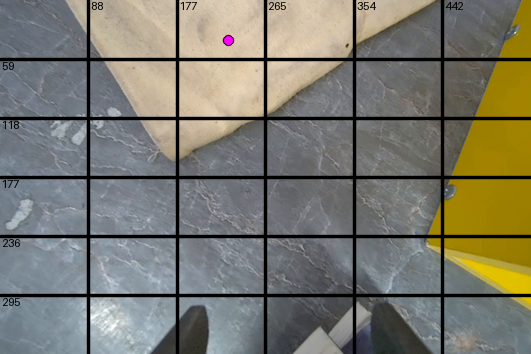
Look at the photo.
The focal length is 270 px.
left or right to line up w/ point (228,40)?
Confirmed: left.
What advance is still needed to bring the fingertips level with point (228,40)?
4.6 inches more.
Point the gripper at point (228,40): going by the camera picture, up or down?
Up, toward point (228,40).
